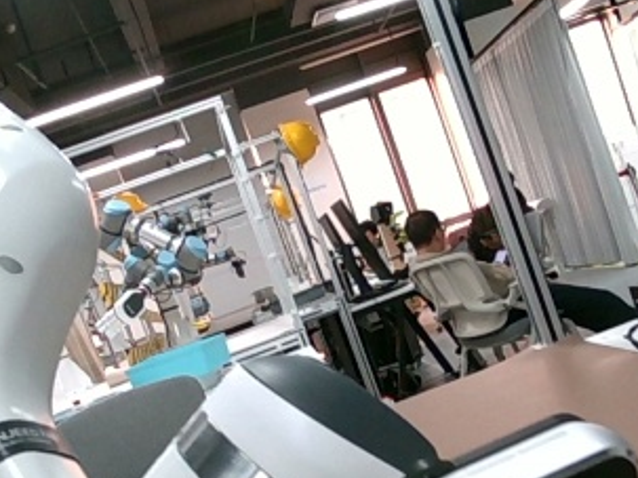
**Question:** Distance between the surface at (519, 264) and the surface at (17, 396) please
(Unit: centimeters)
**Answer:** 117.8 cm

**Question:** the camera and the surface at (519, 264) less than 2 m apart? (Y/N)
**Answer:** Y

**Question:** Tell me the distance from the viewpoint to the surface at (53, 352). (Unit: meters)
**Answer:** 0.378 m

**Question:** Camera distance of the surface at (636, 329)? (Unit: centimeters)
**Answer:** 127.5 cm

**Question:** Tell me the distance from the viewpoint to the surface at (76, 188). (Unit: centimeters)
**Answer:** 41.2 cm

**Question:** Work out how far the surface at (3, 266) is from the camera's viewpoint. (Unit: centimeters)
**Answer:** 37.1 cm

